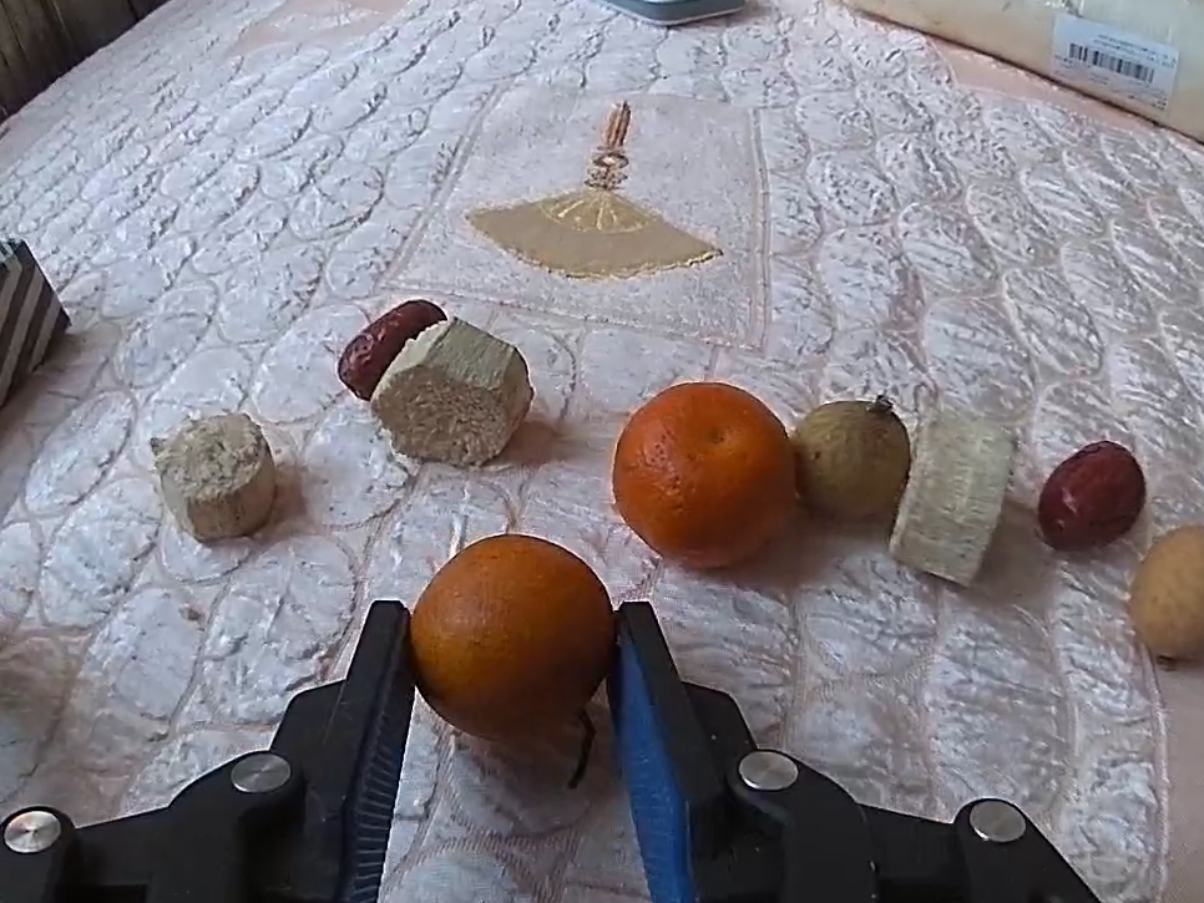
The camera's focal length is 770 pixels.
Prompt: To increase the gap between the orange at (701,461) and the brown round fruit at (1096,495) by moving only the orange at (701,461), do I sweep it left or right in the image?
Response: left

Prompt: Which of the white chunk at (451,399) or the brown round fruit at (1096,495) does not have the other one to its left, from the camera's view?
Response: the white chunk

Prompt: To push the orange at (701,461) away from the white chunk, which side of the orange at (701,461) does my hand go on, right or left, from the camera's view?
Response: left

